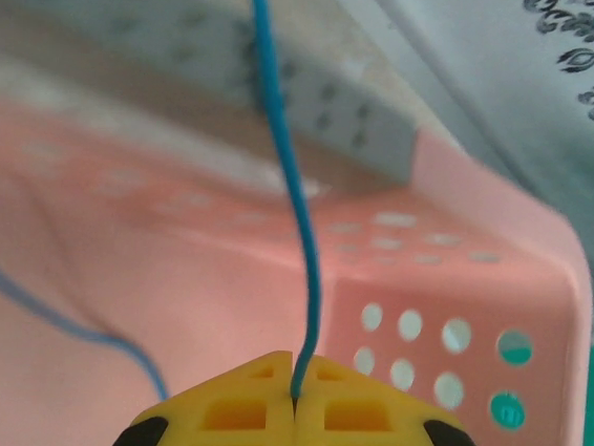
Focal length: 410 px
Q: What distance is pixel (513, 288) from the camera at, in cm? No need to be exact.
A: 10 cm
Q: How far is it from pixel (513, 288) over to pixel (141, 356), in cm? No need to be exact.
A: 10 cm
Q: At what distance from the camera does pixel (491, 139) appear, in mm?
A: 247 mm
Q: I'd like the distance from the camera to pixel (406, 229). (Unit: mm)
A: 83 mm
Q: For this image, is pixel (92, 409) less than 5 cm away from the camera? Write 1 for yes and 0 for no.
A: 0
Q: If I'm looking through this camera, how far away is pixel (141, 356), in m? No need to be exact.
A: 0.12 m
